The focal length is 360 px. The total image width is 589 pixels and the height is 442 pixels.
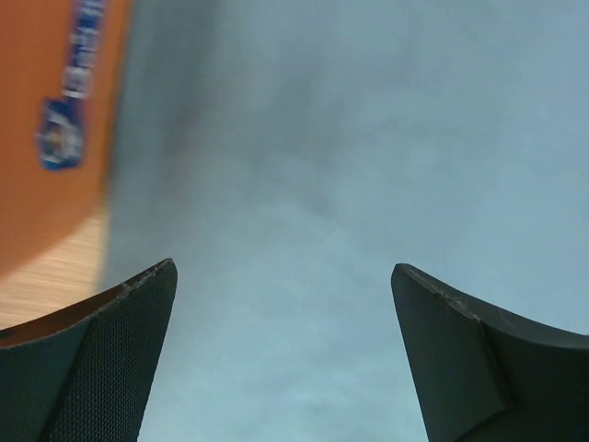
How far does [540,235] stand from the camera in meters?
0.329

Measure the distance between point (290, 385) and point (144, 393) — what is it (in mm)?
234

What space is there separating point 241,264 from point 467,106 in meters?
0.222

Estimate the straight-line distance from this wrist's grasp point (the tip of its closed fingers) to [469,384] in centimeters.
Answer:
8.0

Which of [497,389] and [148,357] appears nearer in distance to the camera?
[497,389]

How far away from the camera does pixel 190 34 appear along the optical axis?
24.5cm

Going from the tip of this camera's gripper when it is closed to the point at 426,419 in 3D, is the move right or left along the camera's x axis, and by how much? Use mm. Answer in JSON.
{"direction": "right", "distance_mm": 45}

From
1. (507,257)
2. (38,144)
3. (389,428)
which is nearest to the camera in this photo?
(38,144)

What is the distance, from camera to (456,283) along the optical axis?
0.327m

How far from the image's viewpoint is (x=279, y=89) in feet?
0.862

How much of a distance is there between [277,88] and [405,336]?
19.8cm

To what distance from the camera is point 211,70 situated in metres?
0.252

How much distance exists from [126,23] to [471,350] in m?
0.267

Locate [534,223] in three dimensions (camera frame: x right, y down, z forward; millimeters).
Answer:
(217, 0, 325)

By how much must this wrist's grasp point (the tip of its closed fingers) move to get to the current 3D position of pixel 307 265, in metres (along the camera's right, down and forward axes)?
(0.014, 0.017, 0.150)

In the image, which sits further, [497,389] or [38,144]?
[38,144]

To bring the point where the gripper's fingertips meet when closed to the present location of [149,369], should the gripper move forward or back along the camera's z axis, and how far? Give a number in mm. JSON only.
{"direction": "back", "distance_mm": 30}

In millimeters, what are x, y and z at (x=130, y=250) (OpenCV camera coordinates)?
(-126, 21, 274)

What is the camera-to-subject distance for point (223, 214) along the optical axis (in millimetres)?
278

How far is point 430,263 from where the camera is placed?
1.044 feet

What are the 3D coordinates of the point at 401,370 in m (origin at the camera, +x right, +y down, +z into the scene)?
(0.101, 0.140, 0.341)

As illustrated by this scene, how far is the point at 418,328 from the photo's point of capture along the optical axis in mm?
119

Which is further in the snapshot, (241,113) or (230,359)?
(230,359)

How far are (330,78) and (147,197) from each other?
16.1 centimetres

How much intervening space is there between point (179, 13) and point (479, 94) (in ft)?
0.770

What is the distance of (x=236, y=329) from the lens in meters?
0.304

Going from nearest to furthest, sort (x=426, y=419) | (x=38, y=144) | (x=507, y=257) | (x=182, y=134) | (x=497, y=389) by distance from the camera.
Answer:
(x=497, y=389)
(x=426, y=419)
(x=38, y=144)
(x=182, y=134)
(x=507, y=257)
